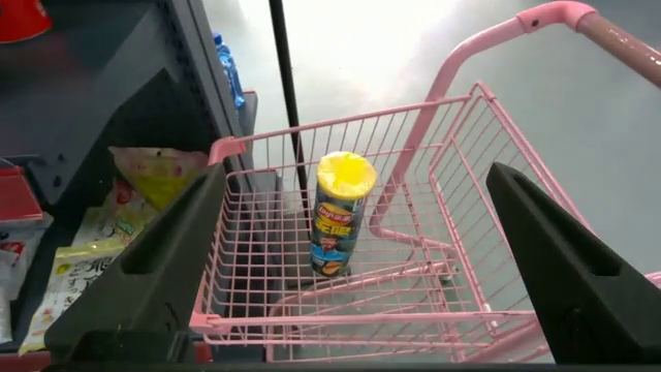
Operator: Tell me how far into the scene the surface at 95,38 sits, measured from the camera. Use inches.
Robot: Around 13.0 in
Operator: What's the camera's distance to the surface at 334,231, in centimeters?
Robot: Around 41.9 cm
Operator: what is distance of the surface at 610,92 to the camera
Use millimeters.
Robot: Around 1731 mm
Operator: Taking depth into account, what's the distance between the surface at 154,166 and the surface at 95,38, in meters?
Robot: Around 0.253 m
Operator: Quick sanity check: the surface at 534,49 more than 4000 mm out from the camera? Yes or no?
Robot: No
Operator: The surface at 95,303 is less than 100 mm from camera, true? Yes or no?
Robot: Yes
